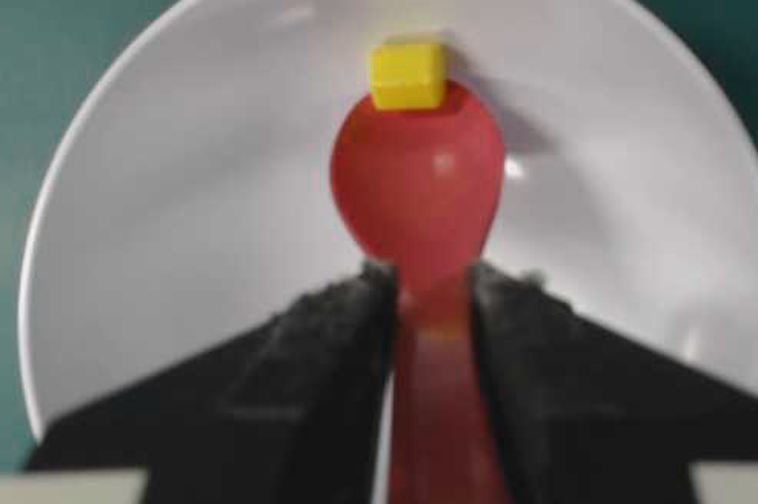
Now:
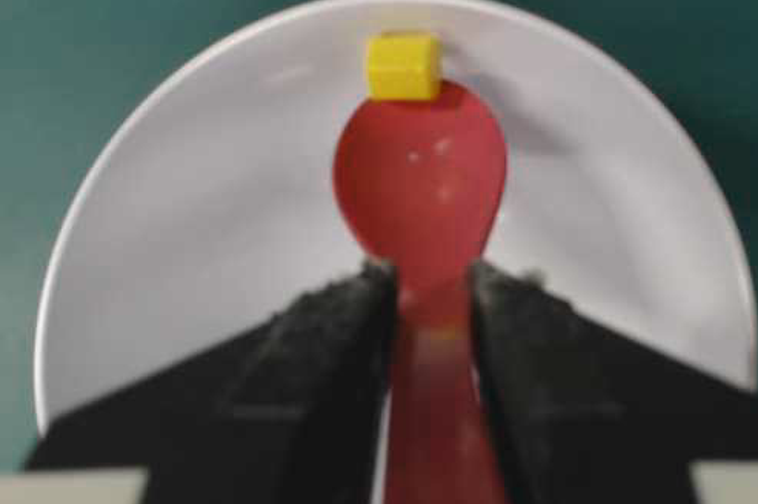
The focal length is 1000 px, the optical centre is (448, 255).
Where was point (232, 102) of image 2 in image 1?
[225, 46]
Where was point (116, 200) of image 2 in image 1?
[98, 153]
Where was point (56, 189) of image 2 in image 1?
[36, 122]
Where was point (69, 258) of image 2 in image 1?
[49, 217]
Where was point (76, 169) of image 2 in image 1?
[57, 101]
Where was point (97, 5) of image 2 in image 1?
out of view
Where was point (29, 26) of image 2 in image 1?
out of view
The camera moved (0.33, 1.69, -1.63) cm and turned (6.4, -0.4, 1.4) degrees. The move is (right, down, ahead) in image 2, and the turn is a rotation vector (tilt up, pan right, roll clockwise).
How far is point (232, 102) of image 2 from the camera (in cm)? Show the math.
Same point in image 1: (225, 46)
Lens distortion: small
Corrected for the turn = (225, 46) rotated by (-6.4, 0.4, -1.4) degrees = (232, 166)
Shift in y = 166 - 102 = 64 px
Pixels from centre = 166 - 255 = -89 px
Depth = (focal length × move down - pixels from centre × move ahead) / shift = (1000 × 1.69 - (-89) × (-1.63)) / 64 = (1690 - 145.07) / 64 = 1544.93 / 64 = 24.1 cm
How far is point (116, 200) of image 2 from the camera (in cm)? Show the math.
Same point in image 1: (98, 153)
Lens distortion: small
Corrected for the turn = (98, 153) rotated by (-6.4, 0.4, -1.4) degrees = (106, 274)
Shift in y = 274 - 200 = 74 px
Pixels from centre = 274 - 255 = 19 px
Depth = (focal length × move down - pixels from centre × move ahead) / shift = (1000 × 1.69 - 19 × (-1.63)) / 74 = (1690 - (-30.97)) / 74 = 1720.97 / 74 = 23.3 cm
